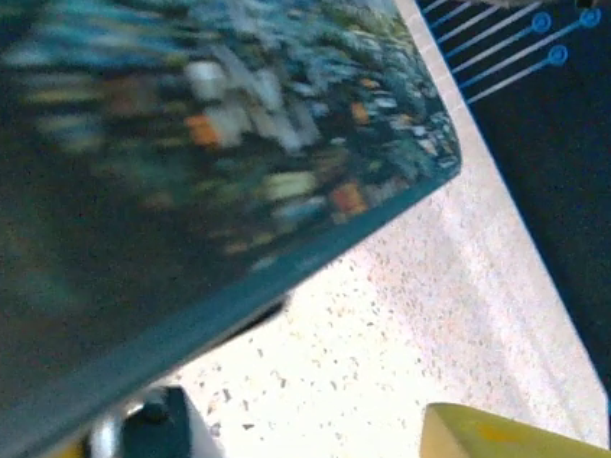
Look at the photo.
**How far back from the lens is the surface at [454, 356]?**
about 0.276 m

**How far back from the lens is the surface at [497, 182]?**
about 0.532 m

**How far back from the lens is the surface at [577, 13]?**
about 0.559 m

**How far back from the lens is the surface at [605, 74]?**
about 0.559 m

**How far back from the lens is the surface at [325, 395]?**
about 0.176 m

